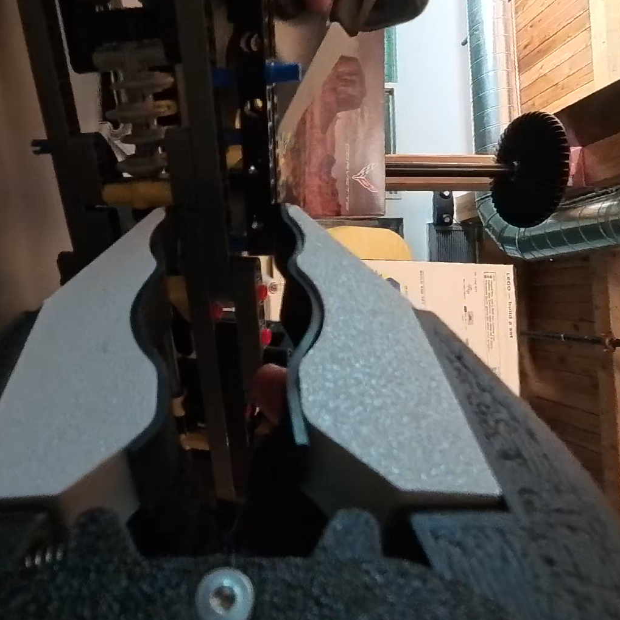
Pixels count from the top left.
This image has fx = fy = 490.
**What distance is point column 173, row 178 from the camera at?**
5.1 inches

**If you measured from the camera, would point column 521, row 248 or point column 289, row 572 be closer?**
point column 289, row 572

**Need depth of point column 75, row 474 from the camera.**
2.5 inches

